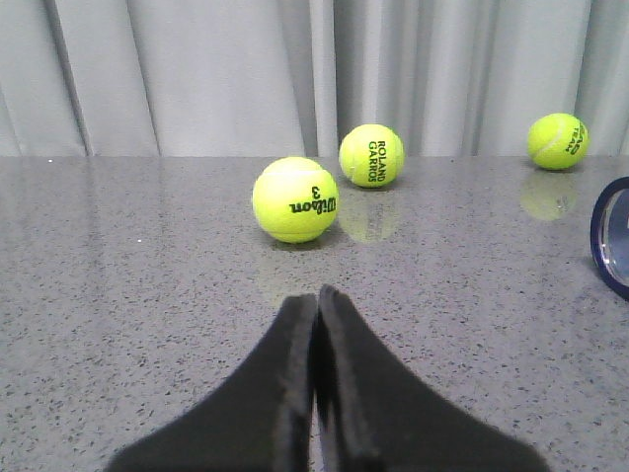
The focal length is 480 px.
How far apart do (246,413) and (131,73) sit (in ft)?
2.061

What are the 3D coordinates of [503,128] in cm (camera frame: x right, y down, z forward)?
(25.1, -14.3, 64.1)

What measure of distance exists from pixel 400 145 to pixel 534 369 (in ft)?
0.989

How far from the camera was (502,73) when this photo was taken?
0.616 m

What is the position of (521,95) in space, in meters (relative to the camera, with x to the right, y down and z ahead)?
(0.266, -0.181, 0.617)

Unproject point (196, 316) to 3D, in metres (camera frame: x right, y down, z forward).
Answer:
(-0.071, 0.049, 0.298)

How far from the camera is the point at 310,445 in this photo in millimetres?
215

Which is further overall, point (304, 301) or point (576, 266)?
point (576, 266)

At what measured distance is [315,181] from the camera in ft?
1.182

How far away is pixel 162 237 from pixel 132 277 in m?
0.070

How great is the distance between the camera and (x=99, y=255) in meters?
0.380

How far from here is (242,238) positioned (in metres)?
0.402

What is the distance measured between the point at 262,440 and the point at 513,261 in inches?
13.15

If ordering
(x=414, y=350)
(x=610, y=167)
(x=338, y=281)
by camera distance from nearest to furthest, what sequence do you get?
(x=414, y=350) < (x=338, y=281) < (x=610, y=167)

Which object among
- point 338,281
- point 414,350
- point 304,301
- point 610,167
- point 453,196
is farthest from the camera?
point 610,167

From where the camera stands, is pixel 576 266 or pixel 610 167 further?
pixel 610 167

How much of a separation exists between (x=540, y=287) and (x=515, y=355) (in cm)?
8.1

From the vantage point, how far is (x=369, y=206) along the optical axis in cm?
46.8

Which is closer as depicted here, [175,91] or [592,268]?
[592,268]

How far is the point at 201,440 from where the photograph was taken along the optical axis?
6.1 cm

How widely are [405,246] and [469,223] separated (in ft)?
0.257

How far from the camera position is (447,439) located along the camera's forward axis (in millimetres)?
62

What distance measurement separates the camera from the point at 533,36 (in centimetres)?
58.6
